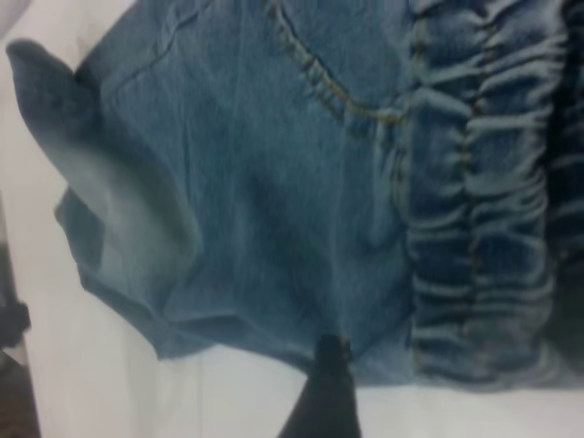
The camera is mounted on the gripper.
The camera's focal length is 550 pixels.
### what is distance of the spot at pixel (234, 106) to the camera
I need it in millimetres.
261 mm

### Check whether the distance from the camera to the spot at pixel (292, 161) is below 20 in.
yes

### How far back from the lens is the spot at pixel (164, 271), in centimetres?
32.8 cm

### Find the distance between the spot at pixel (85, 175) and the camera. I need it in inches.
15.2 in

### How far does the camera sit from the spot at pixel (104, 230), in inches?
14.8 in

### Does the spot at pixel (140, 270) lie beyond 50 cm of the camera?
no

